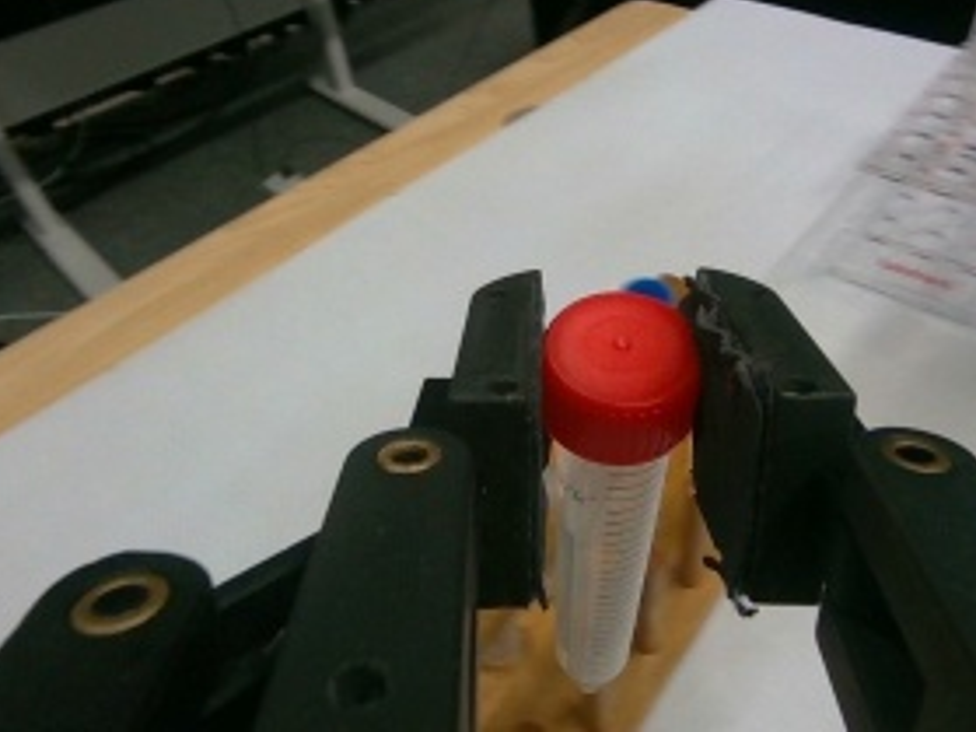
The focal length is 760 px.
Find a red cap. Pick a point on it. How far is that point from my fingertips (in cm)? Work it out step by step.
Where the fingertips would meet: at (610, 363), depth: about 11.4 cm
Red cap: at (620, 362), depth: about 9.5 cm
Forward = object depth - fingertip depth = 9.5 - 11.4 = -1.9 cm
Right of the fingertips: about 0.0 cm
Down from the fingertips: about -0.1 cm
Straight-line distance = sqrt(forward^2 + right^2 + down^2) = sqrt((-1.9)^2 + 0.0^2 + (-0.1)^2) = 1.9 cm
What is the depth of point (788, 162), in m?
0.501
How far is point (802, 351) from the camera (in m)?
0.083
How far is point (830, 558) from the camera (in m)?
0.077
